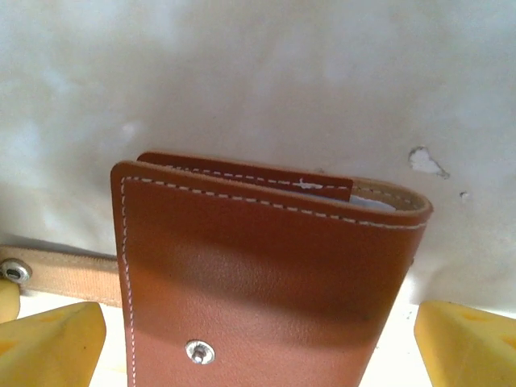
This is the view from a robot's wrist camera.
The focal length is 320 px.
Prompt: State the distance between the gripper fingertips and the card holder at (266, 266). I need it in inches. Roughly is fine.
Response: 1in

